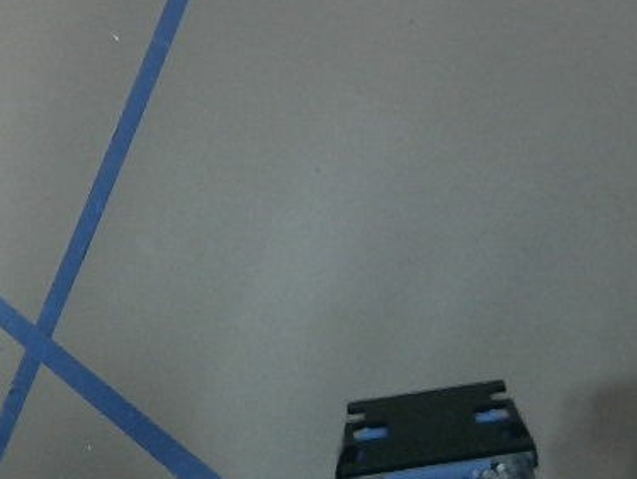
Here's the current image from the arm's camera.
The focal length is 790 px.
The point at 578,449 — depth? 19.1cm.
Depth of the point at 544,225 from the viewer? 20.1cm.
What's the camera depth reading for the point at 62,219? 30.0cm.
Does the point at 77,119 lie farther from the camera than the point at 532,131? Yes.
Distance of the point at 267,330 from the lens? 24.5cm.
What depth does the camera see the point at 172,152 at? 27.4cm.
